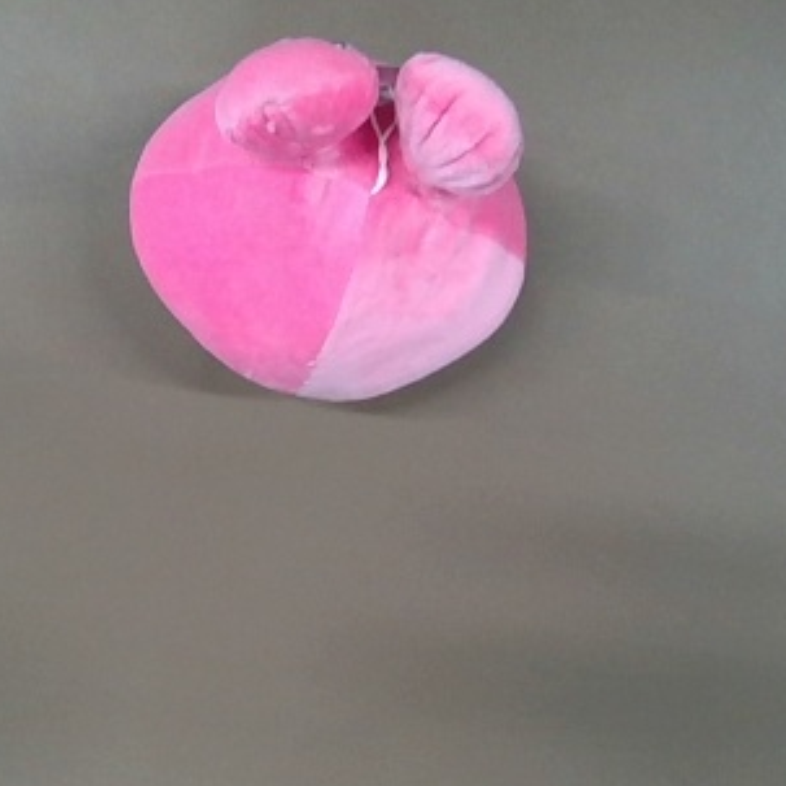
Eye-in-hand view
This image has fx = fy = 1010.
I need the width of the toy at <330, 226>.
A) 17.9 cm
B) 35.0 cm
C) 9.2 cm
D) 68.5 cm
A
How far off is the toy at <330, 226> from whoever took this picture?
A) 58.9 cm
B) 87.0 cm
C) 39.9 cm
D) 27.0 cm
C
